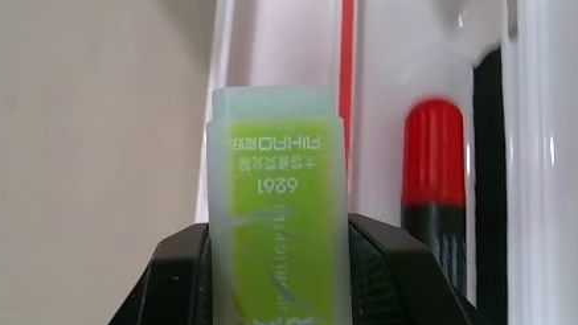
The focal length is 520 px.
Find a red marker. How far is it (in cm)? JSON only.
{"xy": [434, 138], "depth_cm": 15.7}
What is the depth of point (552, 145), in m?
0.17
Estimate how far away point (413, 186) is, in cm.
15.7
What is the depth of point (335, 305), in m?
0.09
